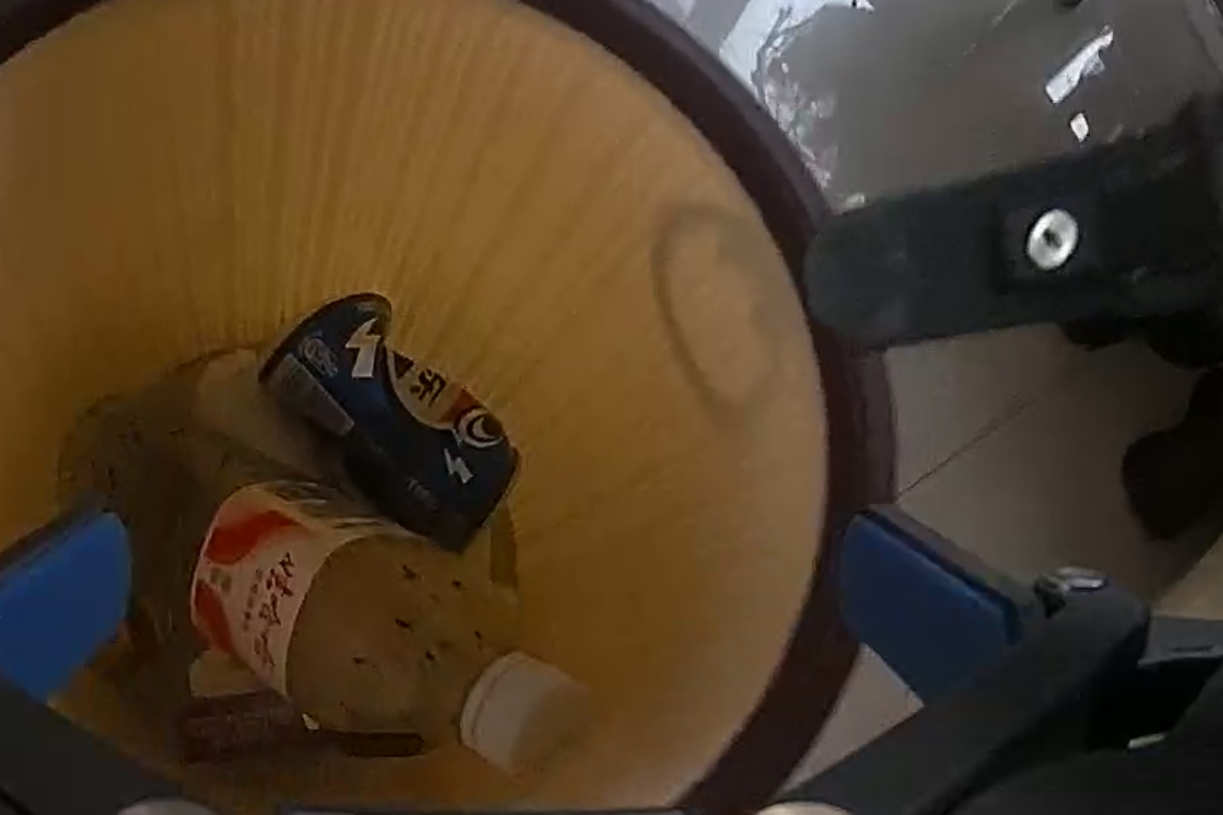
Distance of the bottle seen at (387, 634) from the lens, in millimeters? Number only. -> 297
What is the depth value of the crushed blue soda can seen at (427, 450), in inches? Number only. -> 15
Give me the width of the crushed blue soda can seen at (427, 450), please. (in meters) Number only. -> 0.05
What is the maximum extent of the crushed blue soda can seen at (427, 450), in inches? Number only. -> 4
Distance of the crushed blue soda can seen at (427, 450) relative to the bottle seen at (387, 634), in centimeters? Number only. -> 10
